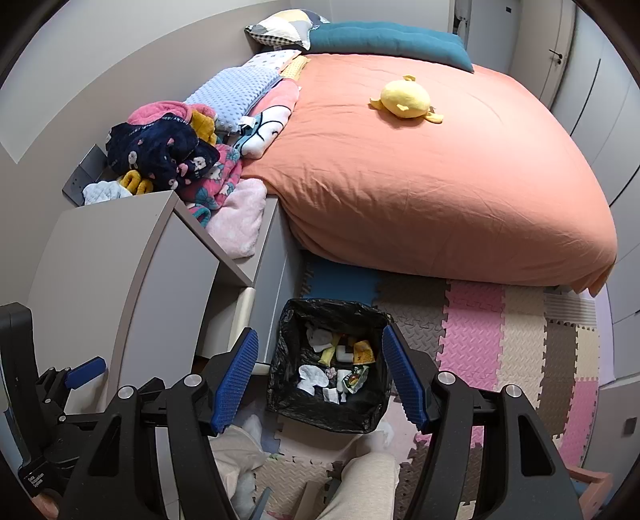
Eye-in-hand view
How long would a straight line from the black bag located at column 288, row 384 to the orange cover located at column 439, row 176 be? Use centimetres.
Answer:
79.3 cm.
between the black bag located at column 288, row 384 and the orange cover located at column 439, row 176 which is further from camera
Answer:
The black bag.
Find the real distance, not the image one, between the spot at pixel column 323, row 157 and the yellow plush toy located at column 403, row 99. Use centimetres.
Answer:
36.9 cm.
